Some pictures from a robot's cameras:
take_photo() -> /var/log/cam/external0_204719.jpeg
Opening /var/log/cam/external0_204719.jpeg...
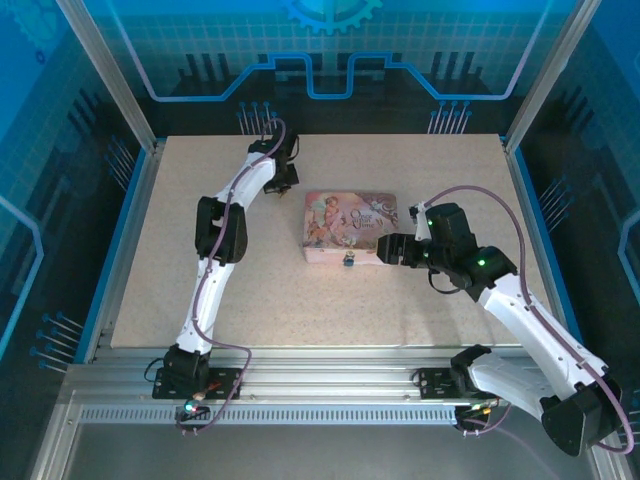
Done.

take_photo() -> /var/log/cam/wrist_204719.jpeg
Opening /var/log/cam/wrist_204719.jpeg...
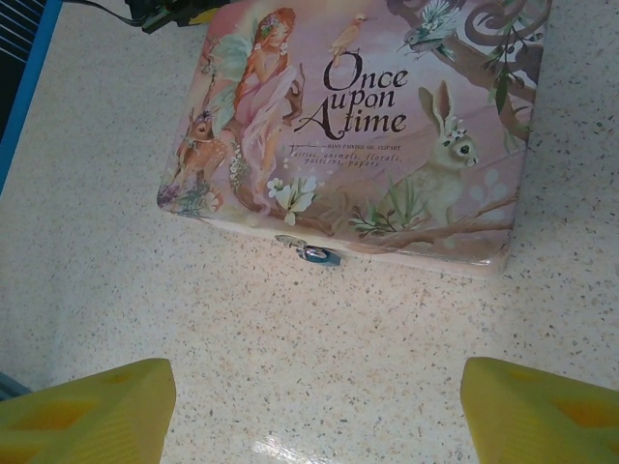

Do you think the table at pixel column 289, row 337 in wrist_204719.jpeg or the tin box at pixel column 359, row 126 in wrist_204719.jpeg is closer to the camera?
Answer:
the tin box
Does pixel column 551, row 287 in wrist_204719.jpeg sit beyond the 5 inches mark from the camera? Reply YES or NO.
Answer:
YES
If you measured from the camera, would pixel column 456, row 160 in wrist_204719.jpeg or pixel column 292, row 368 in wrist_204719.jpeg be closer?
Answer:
pixel column 456, row 160 in wrist_204719.jpeg
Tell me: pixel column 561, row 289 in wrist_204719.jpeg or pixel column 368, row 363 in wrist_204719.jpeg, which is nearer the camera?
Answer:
pixel column 561, row 289 in wrist_204719.jpeg
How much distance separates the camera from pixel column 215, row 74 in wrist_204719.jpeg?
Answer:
~11.5 inches
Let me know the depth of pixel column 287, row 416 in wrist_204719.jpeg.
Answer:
~11.7 inches
